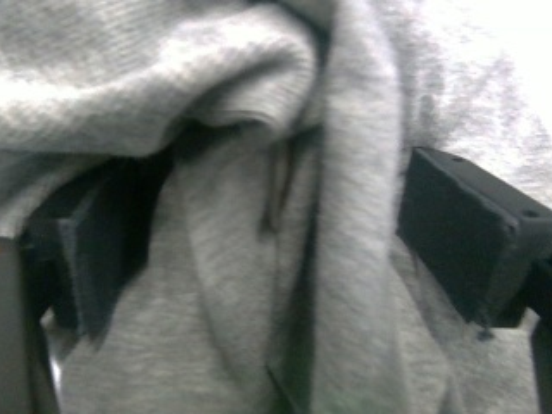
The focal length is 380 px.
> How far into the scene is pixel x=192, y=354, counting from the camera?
Roughly 0.069 meters.
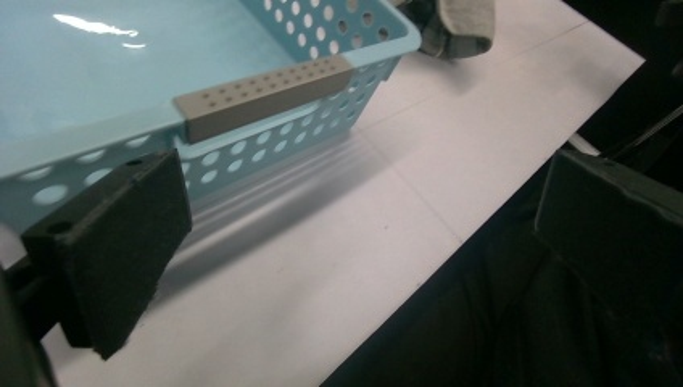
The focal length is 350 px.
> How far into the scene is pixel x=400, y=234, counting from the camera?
Roughly 0.219 meters.
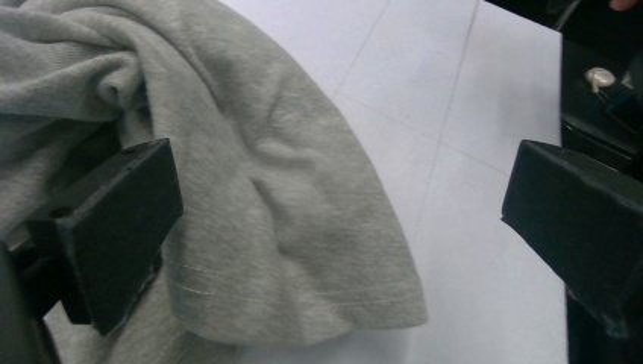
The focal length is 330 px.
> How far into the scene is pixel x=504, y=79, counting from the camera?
Roughly 0.325 meters.
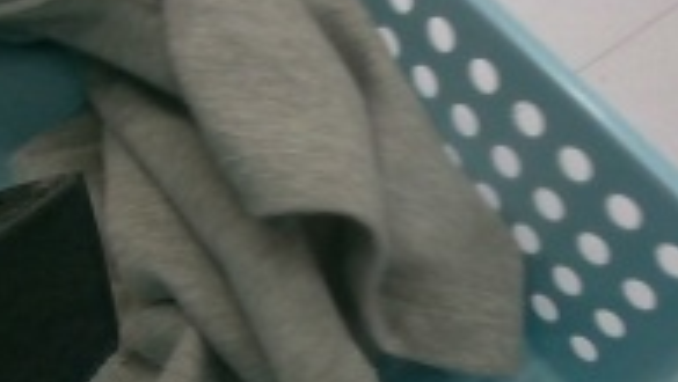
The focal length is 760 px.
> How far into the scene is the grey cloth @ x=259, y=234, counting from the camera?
Roughly 0.167 meters.
